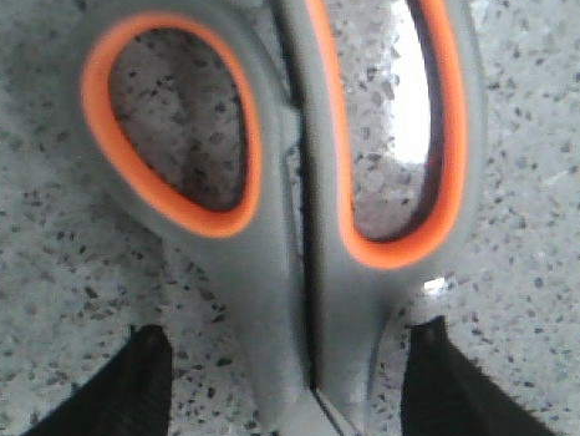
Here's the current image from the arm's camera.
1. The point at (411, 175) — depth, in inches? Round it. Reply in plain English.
The point at (411, 175) lies at roughly 5 inches from the camera.
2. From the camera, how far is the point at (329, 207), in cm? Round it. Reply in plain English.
The point at (329, 207) sits 12 centimetres from the camera.
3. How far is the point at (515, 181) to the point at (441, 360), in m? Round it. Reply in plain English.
Measured point to point, the point at (515, 181) and the point at (441, 360) are 0.05 metres apart.
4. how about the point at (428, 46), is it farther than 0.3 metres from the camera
no
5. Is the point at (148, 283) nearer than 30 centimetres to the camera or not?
yes
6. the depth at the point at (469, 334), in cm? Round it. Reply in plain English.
The range from the camera to the point at (469, 334) is 14 centimetres.
